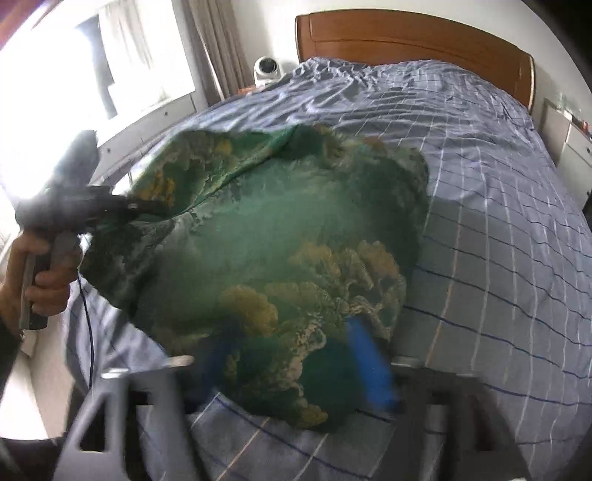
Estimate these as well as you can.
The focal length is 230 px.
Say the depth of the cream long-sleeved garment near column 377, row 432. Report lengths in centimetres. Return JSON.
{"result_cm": null}
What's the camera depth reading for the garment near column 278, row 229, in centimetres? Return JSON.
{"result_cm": 15.4}
